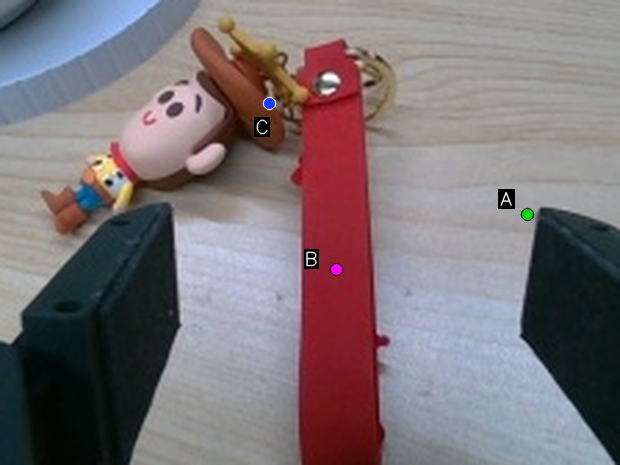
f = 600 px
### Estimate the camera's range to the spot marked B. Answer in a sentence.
The spot marked B is at a depth of 5.5 inches.

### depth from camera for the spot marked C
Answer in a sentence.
The distance from the camera to the spot marked C is 6.4 inches.

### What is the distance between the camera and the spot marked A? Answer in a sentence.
The camera sees the spot marked A at a depth of 6.6 inches.

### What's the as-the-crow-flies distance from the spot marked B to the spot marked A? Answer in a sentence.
Measured in 3D, the distance from the spot marked B to the spot marked A is 2.5 inches.

